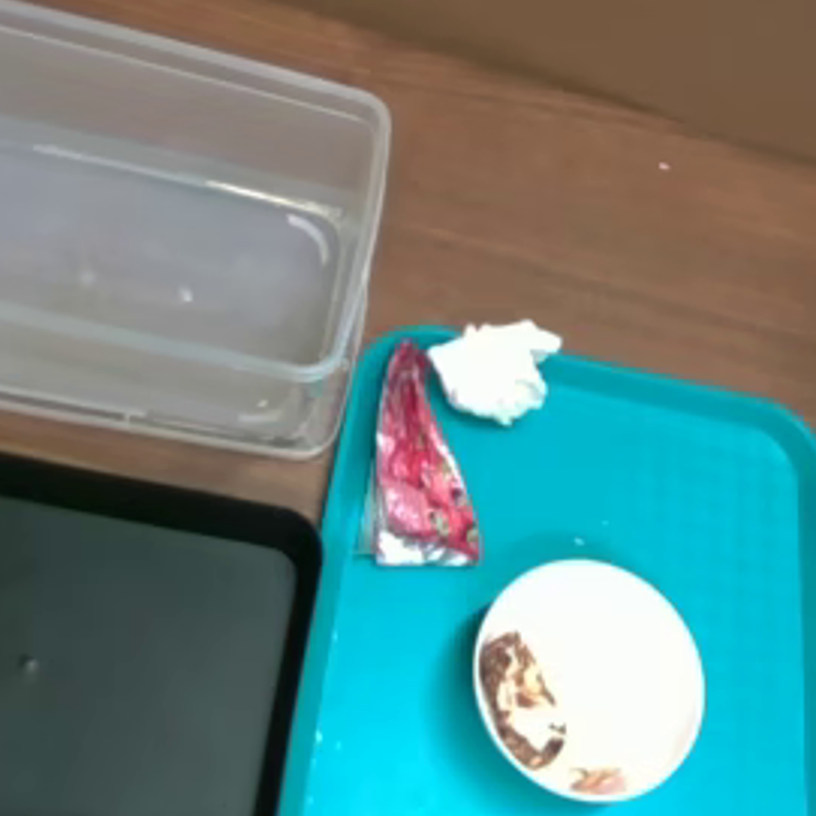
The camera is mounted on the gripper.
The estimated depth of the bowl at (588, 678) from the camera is 0.517 metres.
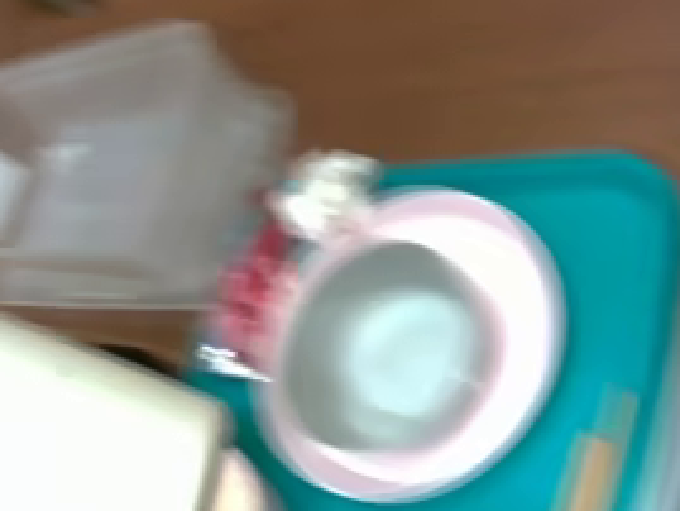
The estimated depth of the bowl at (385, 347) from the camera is 0.485 metres.
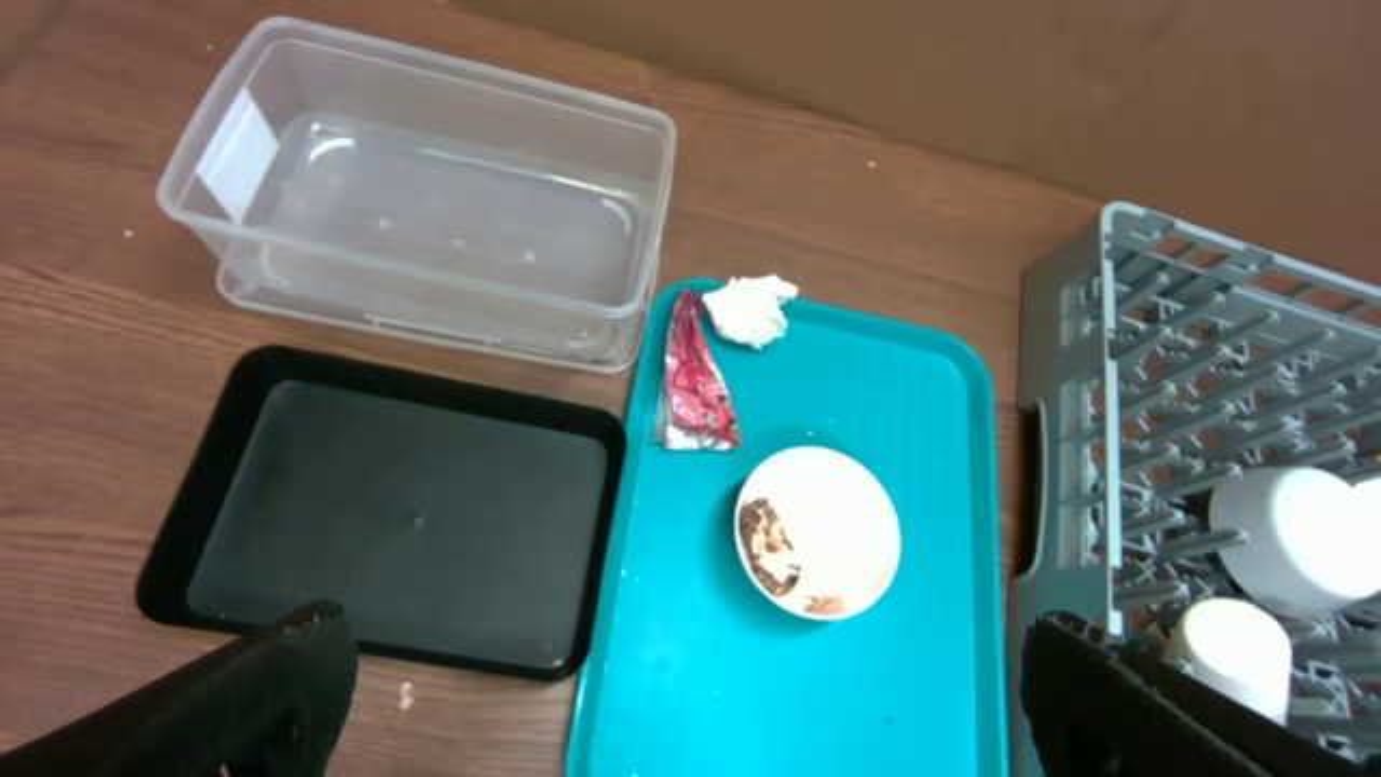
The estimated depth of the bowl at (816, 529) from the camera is 0.516 metres.
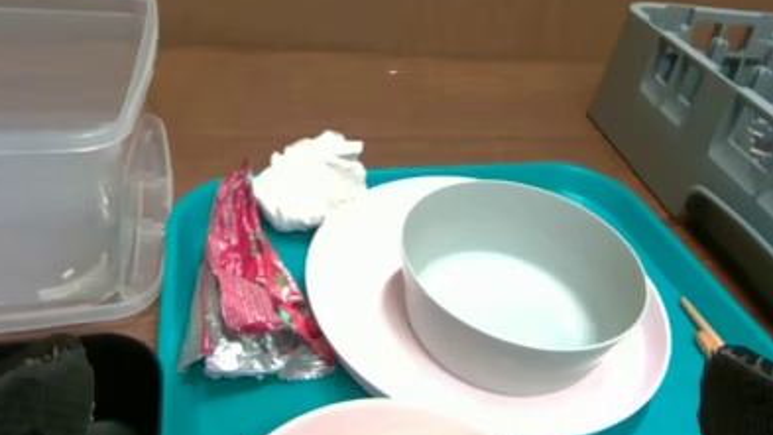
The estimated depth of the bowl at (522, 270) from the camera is 0.363 metres.
